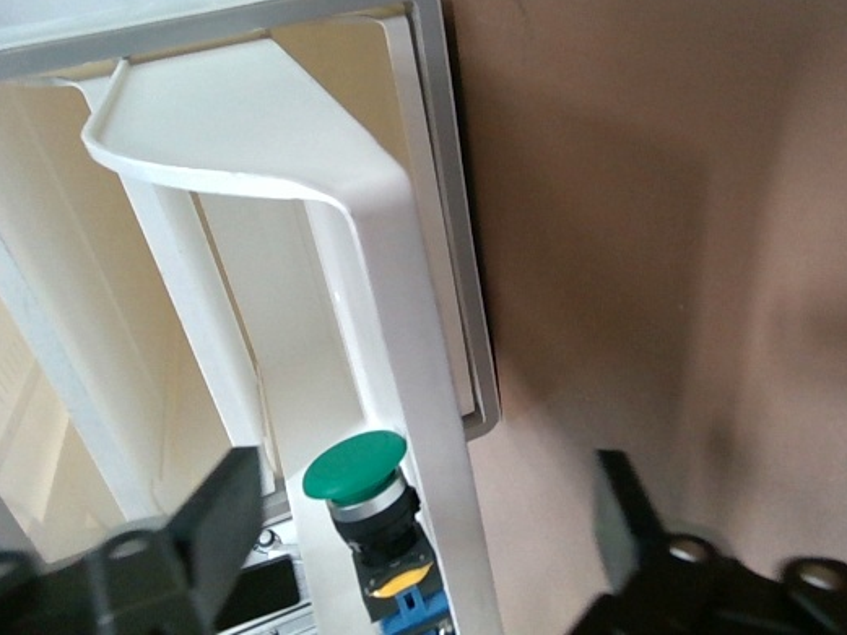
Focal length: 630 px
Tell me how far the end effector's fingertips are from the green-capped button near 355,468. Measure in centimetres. 6.4 centimetres.
